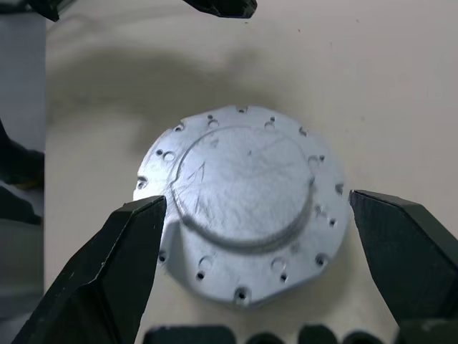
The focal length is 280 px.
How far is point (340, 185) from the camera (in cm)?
11.7
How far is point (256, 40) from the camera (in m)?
0.235
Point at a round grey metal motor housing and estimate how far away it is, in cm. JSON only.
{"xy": [252, 184], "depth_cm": 11.0}
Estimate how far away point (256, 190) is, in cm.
10.9
